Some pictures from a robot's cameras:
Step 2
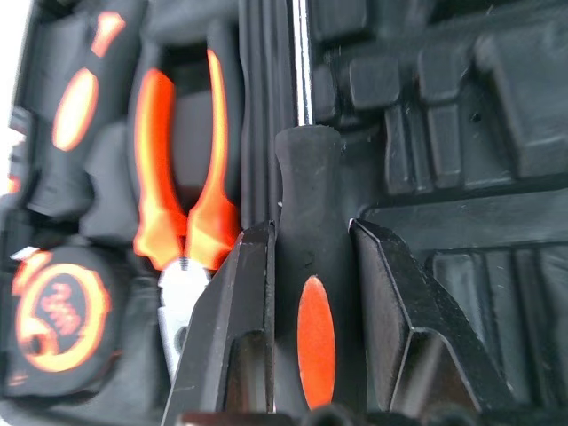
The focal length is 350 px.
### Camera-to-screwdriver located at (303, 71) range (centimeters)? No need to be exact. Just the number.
13

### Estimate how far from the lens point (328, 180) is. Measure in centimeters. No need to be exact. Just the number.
9

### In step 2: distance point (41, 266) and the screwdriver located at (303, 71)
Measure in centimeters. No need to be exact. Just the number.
14

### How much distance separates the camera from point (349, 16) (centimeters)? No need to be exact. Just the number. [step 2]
14

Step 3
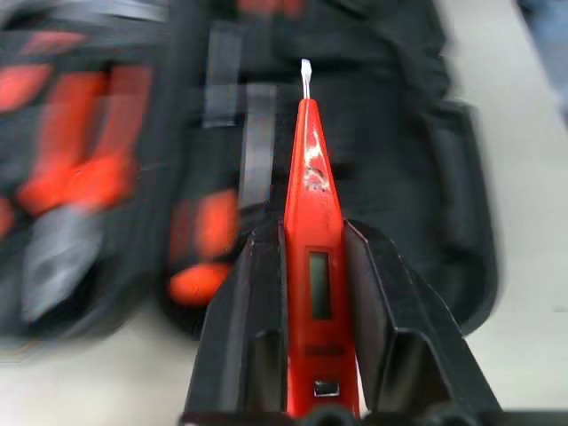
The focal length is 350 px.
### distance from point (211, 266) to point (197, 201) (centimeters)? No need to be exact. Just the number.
3

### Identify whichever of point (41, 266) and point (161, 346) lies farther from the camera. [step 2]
point (41, 266)

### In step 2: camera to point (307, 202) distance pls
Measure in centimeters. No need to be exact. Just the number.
9

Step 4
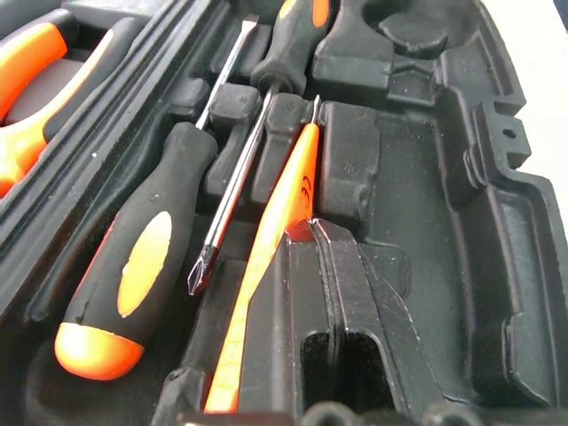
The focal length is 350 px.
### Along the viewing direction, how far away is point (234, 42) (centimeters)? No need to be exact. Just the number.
17

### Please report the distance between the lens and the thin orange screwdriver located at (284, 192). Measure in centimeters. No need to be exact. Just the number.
14

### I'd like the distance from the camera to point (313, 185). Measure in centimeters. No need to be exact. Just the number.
12

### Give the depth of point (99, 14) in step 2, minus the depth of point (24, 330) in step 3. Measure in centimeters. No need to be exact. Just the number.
4

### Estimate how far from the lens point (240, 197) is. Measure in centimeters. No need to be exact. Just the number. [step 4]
12

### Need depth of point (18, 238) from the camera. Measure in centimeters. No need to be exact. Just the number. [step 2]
16

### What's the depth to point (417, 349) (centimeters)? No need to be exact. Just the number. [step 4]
8

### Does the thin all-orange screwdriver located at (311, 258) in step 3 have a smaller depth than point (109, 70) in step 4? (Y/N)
Y

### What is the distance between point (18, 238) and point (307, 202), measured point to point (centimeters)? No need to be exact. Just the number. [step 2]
15

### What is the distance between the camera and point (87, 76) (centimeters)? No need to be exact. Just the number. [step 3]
20

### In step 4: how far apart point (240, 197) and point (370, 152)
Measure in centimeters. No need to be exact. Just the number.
5

